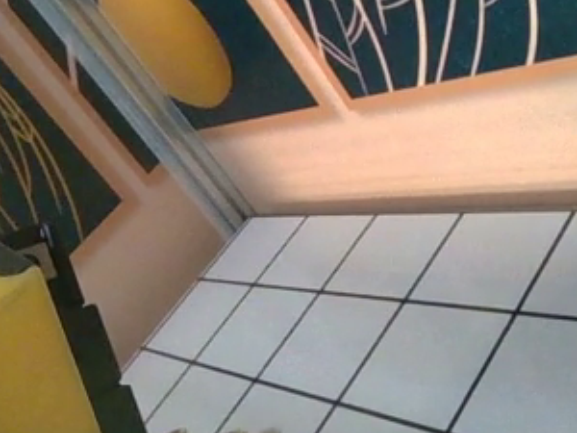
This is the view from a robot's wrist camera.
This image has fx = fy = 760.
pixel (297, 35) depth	0.649 m
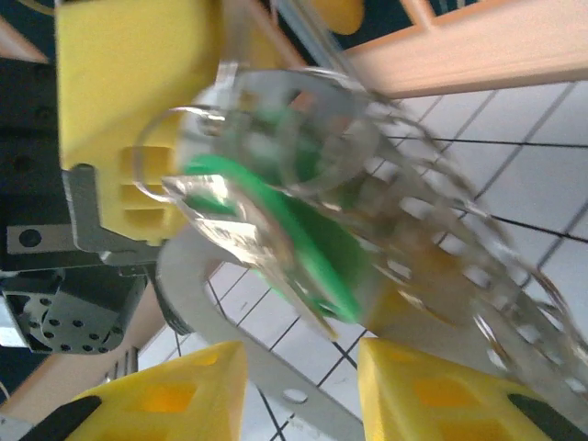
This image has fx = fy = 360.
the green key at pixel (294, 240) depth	0.072 m
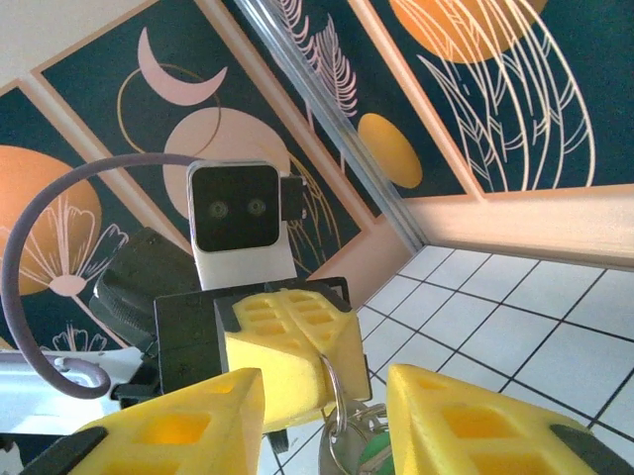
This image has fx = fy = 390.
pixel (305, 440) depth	0.601 m
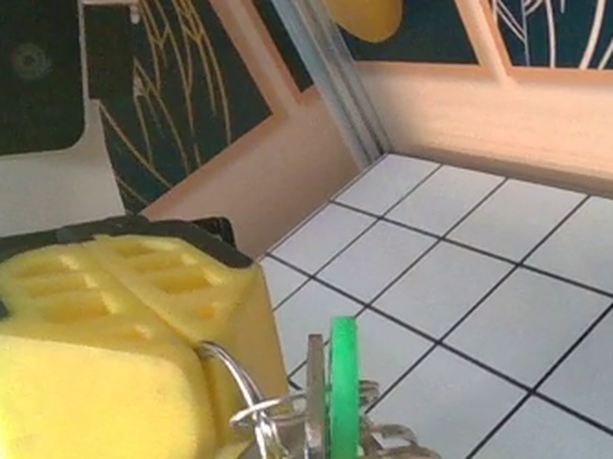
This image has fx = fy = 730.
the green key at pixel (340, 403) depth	0.071 m
